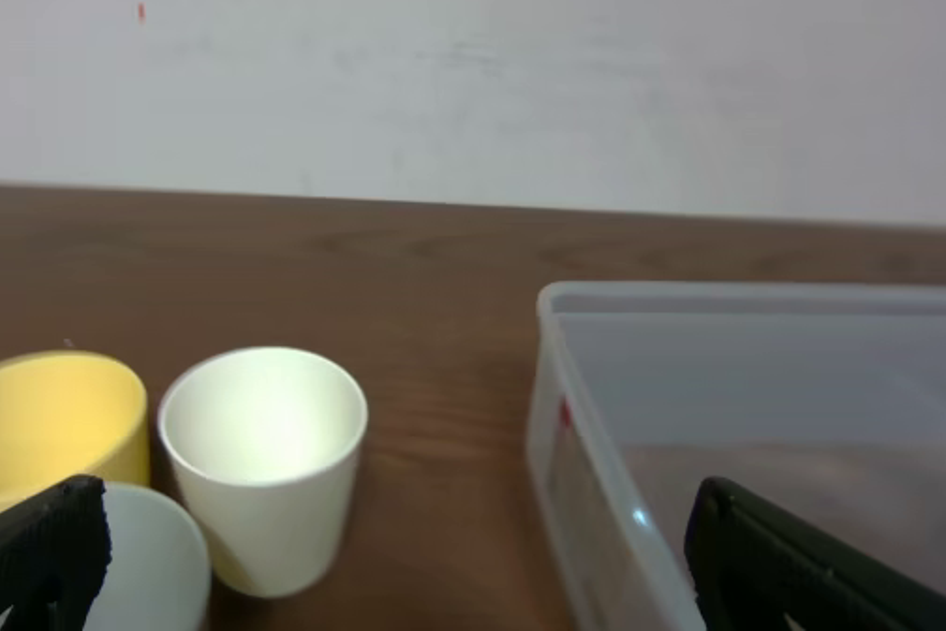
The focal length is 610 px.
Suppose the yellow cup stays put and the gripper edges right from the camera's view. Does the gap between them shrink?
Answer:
no
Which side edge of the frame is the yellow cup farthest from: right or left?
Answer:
right
